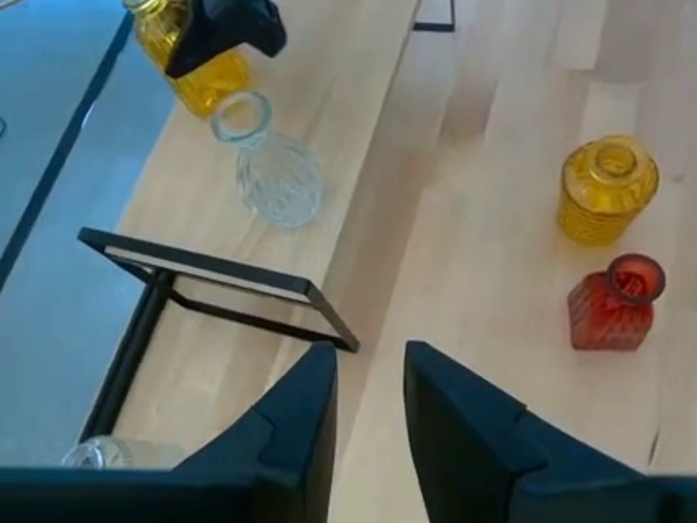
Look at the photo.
Does a leftward translation of the gripper move it toward the red vase near (612, 298)? (Y/N) N
Seen in this image, does the yellow vase near (609, 182) lie right or left of the gripper? right
If the gripper moves 10 centimeters forward, will its fingertips overshoot the yellow vase near (609, 182)? (Y/N) N
